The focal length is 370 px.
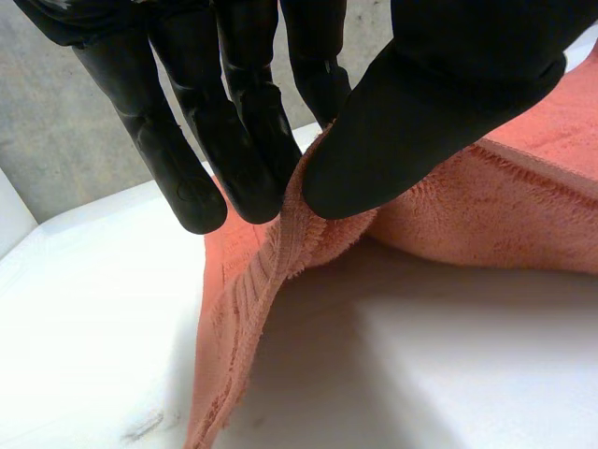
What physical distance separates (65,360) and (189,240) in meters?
0.16

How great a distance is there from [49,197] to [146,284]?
451 millimetres

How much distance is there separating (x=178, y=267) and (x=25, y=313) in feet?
0.49

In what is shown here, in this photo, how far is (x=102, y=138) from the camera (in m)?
0.63

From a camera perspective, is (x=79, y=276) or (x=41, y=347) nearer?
(x=41, y=347)

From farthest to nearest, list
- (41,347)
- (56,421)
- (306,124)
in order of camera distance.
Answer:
(306,124), (41,347), (56,421)

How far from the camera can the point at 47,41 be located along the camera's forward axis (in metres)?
0.56

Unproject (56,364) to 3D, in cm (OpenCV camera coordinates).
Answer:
(-17.1, 9.6, 25.5)

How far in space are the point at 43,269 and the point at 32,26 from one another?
390 millimetres

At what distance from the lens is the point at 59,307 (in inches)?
12.88

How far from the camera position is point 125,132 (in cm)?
63.3

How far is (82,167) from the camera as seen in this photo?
63.5 centimetres

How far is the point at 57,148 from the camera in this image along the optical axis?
0.61m

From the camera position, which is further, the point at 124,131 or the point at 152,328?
the point at 124,131

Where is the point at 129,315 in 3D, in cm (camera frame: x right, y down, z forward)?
(-13.3, 6.9, 28.5)

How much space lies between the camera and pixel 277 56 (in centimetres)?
65.4

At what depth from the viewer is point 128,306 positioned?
0.979 feet
